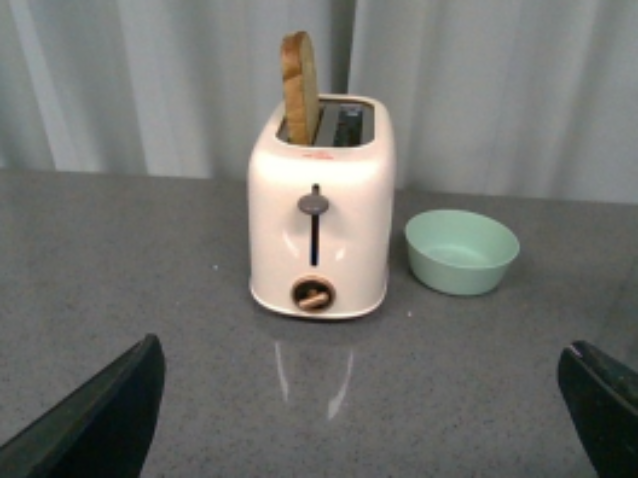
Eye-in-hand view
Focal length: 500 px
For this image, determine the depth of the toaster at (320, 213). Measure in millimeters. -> 381 millimeters.
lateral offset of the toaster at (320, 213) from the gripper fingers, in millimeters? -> Left: 3 millimeters.
